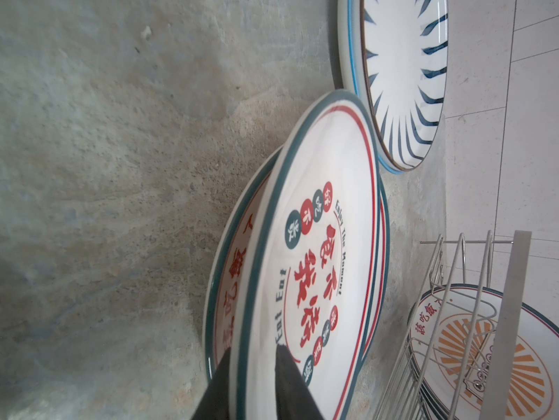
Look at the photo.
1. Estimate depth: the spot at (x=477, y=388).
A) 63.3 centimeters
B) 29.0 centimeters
B
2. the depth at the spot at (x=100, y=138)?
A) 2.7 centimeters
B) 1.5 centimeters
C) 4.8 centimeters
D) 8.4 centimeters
D
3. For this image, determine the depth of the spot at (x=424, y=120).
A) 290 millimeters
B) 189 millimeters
A
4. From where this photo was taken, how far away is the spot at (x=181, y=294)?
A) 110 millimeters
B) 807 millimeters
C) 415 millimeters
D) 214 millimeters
A
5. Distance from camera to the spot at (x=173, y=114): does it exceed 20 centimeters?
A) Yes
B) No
B
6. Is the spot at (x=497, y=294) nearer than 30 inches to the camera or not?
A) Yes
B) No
A
